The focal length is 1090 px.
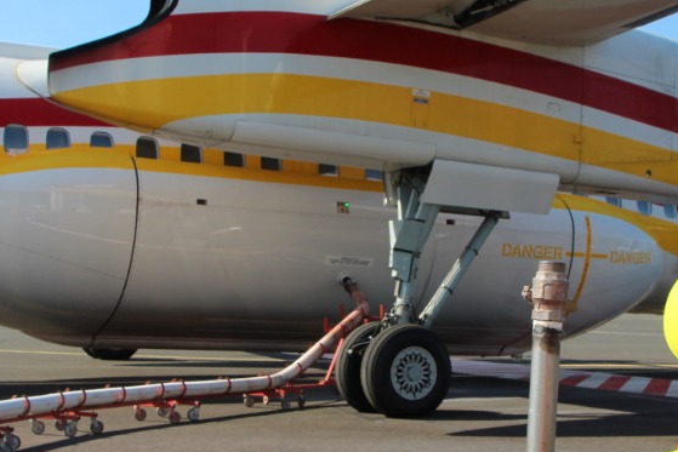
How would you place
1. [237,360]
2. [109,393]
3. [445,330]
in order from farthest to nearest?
[237,360]
[445,330]
[109,393]

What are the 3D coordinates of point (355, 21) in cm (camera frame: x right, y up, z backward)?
(16, 189, -1019)

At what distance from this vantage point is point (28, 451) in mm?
8240

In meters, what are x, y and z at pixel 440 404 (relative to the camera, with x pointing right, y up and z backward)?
(1.07, -1.87, -11.40)

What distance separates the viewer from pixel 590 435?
31.7 ft

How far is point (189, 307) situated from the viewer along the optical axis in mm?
12095

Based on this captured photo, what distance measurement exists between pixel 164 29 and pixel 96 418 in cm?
339

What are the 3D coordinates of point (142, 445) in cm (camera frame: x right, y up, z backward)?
(-155, -174, -869)

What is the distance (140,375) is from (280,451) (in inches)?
305

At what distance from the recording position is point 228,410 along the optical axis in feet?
36.5

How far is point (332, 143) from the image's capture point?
1006 cm

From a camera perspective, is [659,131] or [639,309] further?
[639,309]

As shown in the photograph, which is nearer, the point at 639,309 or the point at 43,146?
the point at 43,146

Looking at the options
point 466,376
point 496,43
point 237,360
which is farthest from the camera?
point 237,360

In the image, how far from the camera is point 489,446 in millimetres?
8925

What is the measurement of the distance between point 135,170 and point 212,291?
5.10 feet

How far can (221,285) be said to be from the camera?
1206cm

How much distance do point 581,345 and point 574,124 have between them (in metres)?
19.5

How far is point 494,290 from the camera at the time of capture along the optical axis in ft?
43.7

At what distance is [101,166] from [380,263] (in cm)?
337

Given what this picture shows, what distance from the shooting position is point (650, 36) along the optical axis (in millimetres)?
11497

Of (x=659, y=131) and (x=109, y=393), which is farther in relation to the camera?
(x=659, y=131)

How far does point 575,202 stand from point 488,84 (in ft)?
12.2
